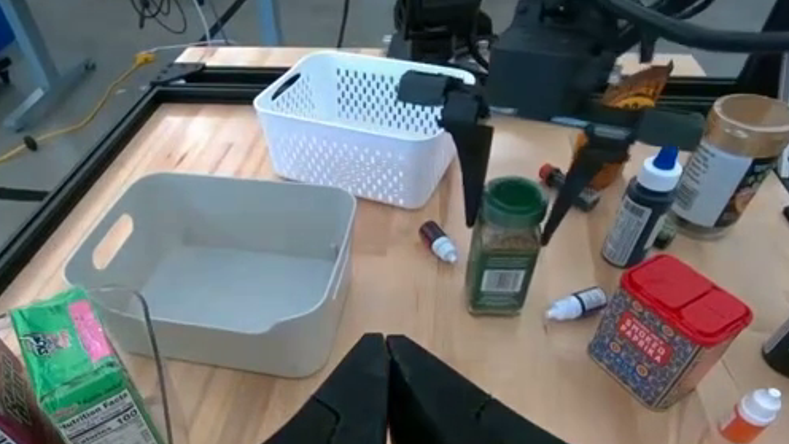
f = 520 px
Suppose the image is rotated 180 degrees. Which of the green-capped spice jar at x=505, y=253 or the brown jar at x=734, y=156 would end up nearer the bottom edge?
Answer:
the brown jar
To slide the brown jar at x=734, y=156 toward the green-capped spice jar at x=505, y=253, which way should I push it, left or right, from the camera's view?
Answer:
left
If the wrist turned the camera away from the brown jar at x=734, y=156, would it be turning right or left?
Answer:
left
With pixel x increasing to the right, is the red paprika tin at x=667, y=327's x-coordinate minus the image centre's x negative or positive?
Answer:
positive
On which side of the green-capped spice jar at x=505, y=253, right or left as the camera sees it, should a brace go so it doesn't tip when the gripper pushes it sideways?
Answer:
right
If this photo were printed as a transparency, would the red paprika tin at x=667, y=327 appear on the left or right when viewed face-up?
Answer:
right
